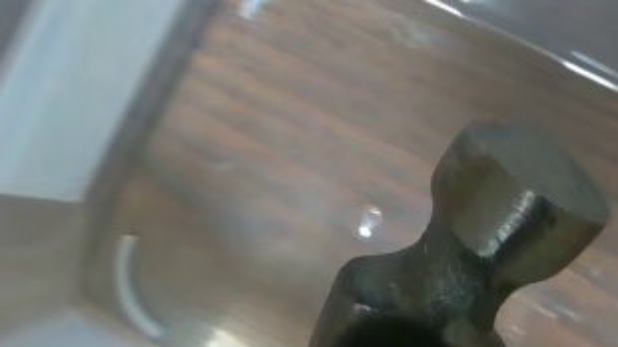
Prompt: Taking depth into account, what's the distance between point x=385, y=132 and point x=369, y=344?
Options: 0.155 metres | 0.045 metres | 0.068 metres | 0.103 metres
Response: 0.155 metres

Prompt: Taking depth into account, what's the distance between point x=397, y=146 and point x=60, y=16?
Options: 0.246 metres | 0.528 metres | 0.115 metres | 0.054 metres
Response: 0.115 metres

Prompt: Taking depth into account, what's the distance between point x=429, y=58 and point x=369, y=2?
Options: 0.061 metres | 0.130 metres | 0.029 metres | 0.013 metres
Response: 0.029 metres

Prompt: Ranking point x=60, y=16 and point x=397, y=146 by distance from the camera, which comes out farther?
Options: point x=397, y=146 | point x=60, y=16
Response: point x=397, y=146

